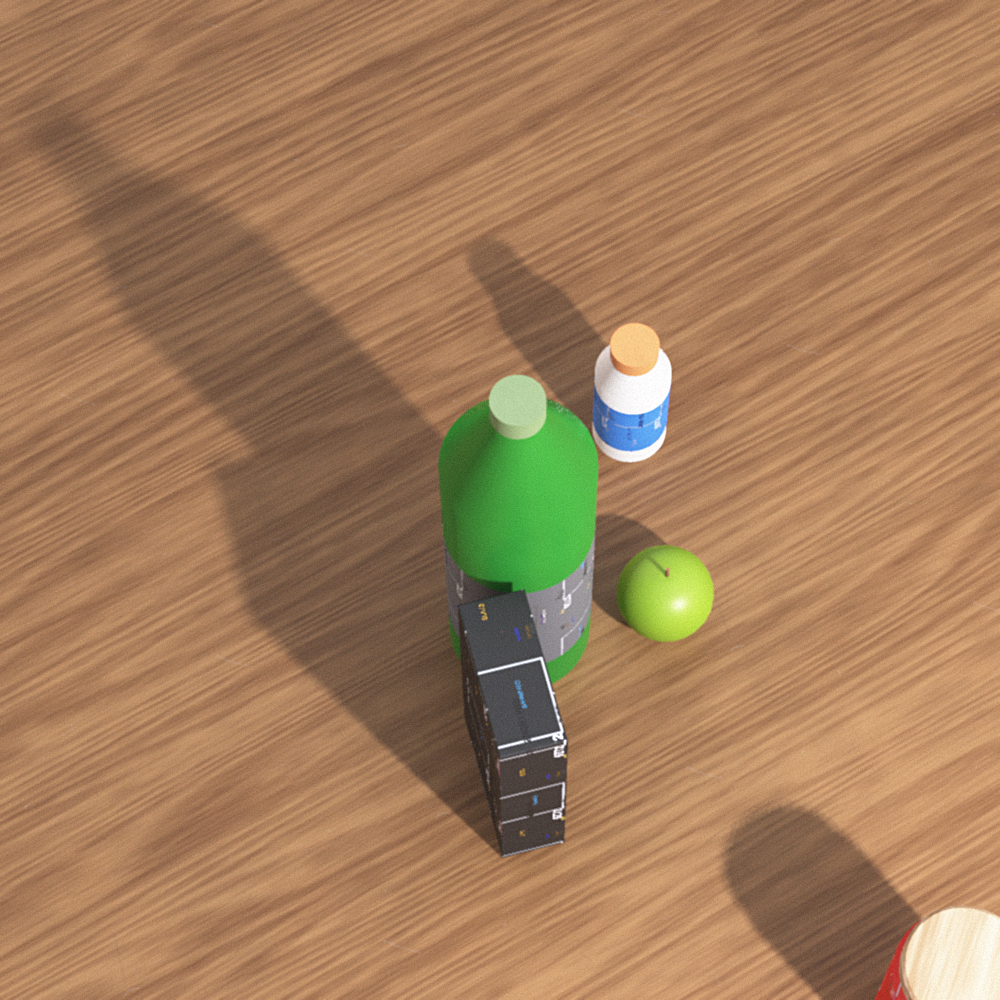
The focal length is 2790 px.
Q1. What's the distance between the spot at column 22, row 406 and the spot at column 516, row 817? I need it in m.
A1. 0.45 m

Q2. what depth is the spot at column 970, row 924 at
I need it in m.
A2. 1.53 m

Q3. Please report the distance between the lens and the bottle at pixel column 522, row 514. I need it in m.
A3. 1.51 m

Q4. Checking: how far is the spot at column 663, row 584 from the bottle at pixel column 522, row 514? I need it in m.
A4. 0.21 m

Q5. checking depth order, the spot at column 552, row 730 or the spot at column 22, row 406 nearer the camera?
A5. The spot at column 552, row 730

